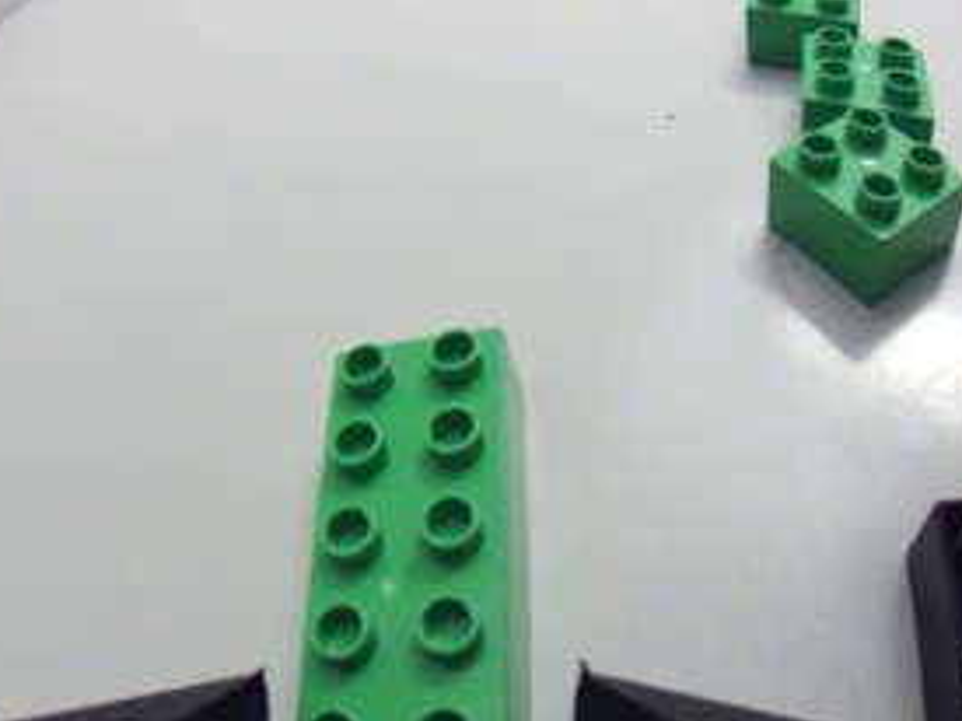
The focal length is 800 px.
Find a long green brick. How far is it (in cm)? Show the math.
Pixel: (407, 614)
Edges: (302, 621), (526, 621)
Size in pixels = 526 - 302 = 224 px
Actual size ≈ 3.2 cm
Distance = focal length × actual size / size in pixels = 800 × 3.2 / 224 = 11.4 cm
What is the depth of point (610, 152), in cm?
17.9
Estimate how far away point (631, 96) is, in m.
0.189
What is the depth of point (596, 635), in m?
0.124
